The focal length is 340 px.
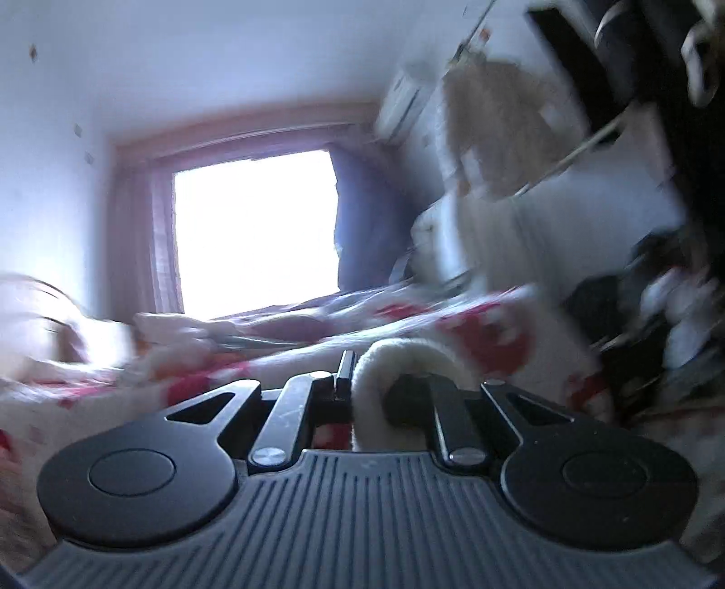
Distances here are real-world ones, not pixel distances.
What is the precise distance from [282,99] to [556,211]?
2402mm

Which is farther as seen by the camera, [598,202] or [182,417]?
[598,202]

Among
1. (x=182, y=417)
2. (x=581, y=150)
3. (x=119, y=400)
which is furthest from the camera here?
(x=581, y=150)

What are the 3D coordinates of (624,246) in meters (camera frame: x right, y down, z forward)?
(0.998, -0.141, 1.032)

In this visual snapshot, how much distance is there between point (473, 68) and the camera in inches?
46.75

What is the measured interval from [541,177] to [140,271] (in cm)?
285.1

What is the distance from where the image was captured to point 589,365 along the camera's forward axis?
76.5cm

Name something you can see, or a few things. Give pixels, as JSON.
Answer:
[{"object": "cream garment", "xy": [399, 363]}]

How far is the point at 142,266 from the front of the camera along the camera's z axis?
2.356 metres

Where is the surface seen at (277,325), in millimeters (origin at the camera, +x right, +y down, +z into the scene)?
(-271, 130, 981)

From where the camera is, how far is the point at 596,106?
882 millimetres

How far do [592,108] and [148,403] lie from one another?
156.6 centimetres

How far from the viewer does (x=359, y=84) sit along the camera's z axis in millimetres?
2622

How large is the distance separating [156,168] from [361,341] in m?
2.939

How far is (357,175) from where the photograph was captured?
2.630 metres

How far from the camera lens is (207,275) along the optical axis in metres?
2.589

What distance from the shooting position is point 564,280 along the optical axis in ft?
4.559

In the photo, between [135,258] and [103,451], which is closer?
[103,451]
